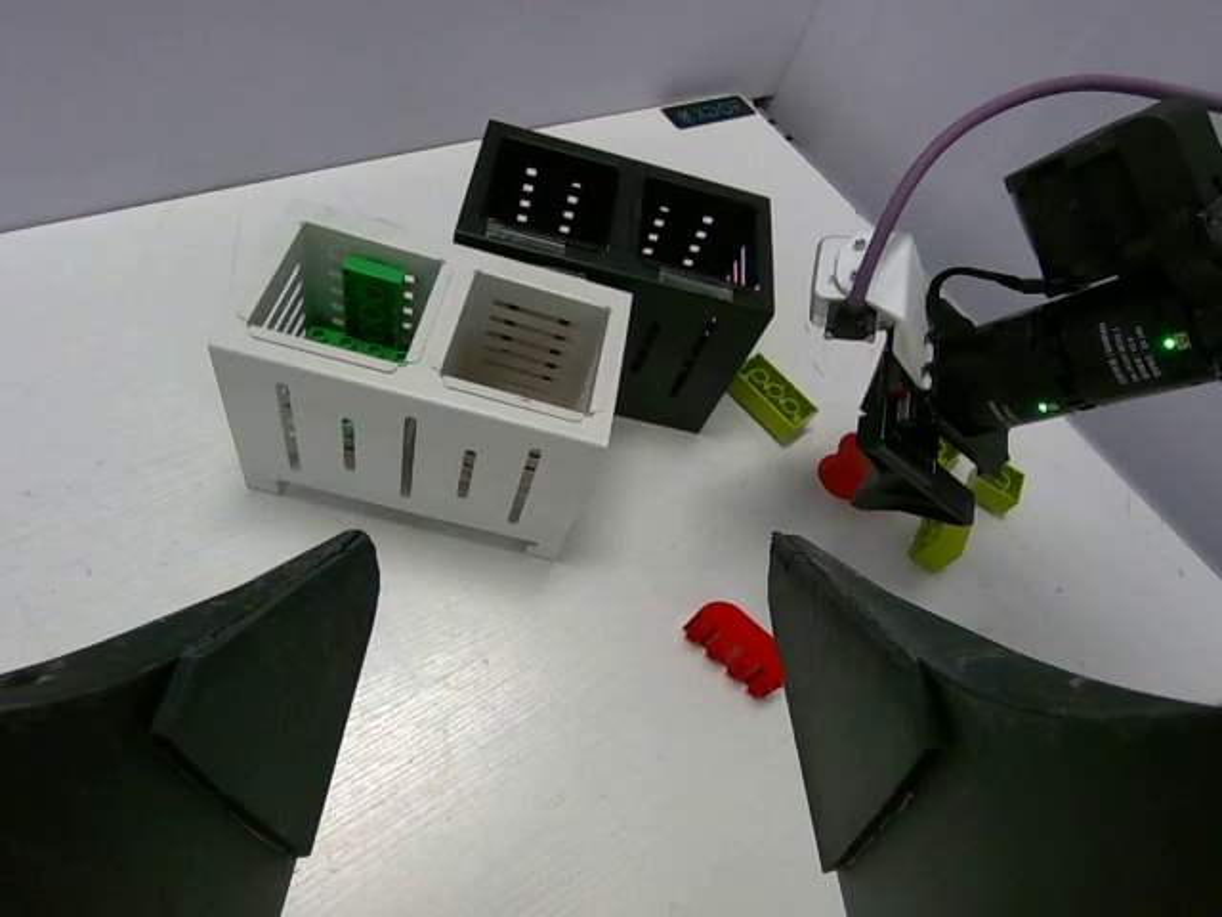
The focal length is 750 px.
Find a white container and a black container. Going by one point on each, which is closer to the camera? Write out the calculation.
White container: at (482, 434), depth ≈ 36.4 cm
Black container: at (669, 237), depth ≈ 51.3 cm
Compare the depths: 36.4 < 51.3
Closer to the camera: white container
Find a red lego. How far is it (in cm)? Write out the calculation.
Pixel: (722, 629)
Edge pixels: (725, 664), (758, 627)
Span in pixels = sqrt((758 - 725)^2 + (664 - 627)^2) = 50 px
Real span ≈ 3.0 cm
Depth = focal length * real span / span in pixels = 750 * 3.0 / 50 = 45.0 cm
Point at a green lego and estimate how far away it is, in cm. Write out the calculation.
Pixel: (760, 386)
Edge pixels: (753, 417), (788, 382)
Span in pixels = sqrt((788 - 753)^2 + (417 - 382)^2) = 49 px
Real span ≈ 3.8 cm
Depth = focal length * real span / span in pixels = 750 * 3.8 / 49 = 58.2 cm
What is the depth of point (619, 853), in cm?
38.8
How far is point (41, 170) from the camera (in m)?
0.48
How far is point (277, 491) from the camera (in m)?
0.44
